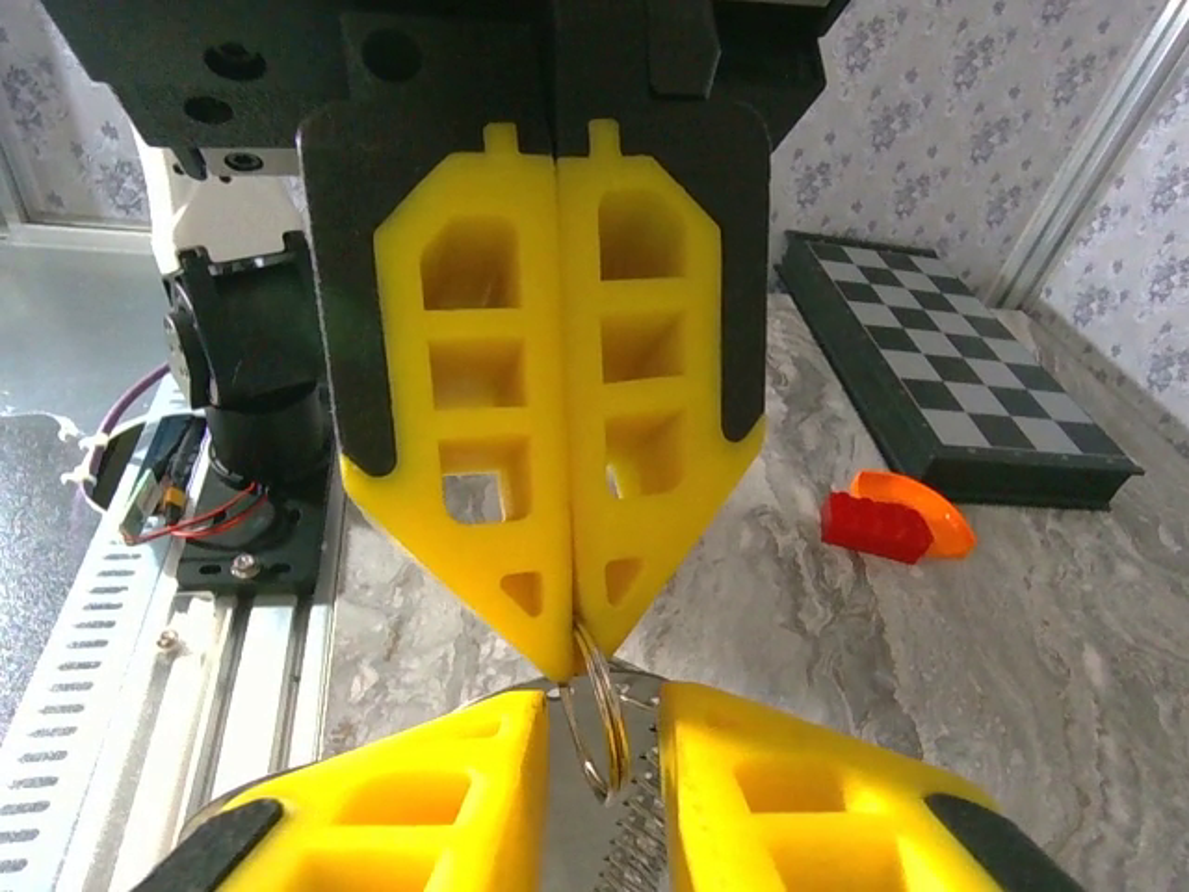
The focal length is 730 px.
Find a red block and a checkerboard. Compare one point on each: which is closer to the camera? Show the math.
Red block: pixel (861, 524), depth ≈ 47.7 cm
Checkerboard: pixel (888, 314), depth ≈ 66.1 cm
Depths: 47.7 < 66.1
Closer to the camera: red block
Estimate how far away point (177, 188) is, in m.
0.332
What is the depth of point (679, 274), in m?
0.086
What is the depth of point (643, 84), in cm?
8.0
